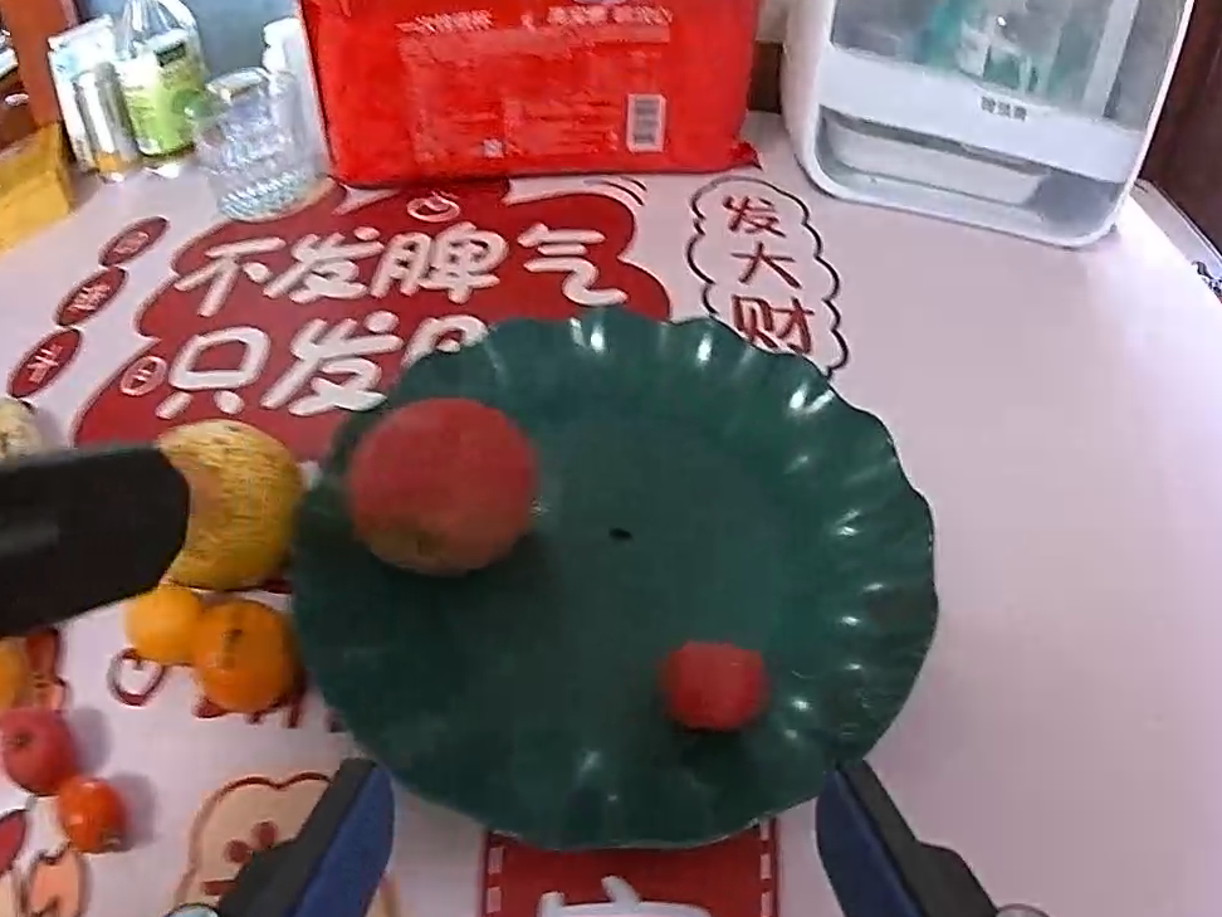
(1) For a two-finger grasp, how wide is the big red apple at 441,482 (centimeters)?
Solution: 6.8 cm
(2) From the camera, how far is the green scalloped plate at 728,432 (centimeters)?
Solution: 32.0 cm
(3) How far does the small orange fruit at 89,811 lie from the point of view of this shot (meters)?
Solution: 0.212 m
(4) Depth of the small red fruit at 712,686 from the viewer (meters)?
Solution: 0.234 m
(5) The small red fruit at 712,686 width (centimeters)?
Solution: 3.5 cm
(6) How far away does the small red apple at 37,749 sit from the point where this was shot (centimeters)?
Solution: 21.8 cm
